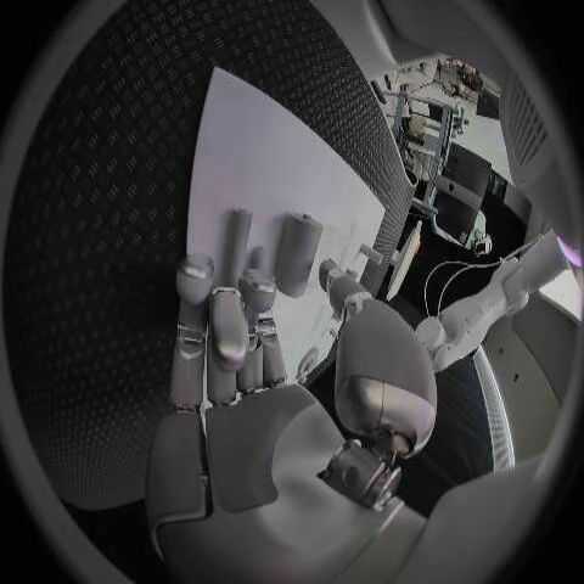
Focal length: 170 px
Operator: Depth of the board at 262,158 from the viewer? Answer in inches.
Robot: It's about 4.0 inches away.
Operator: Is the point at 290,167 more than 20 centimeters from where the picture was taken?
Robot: no
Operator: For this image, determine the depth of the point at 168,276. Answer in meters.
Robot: Roughly 0.098 meters from the viewpoint.
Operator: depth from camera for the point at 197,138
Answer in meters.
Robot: Roughly 0.071 meters from the viewpoint.
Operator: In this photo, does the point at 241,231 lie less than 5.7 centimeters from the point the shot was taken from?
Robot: no
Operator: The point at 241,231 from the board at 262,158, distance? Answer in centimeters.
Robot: Around 4.7 centimeters.
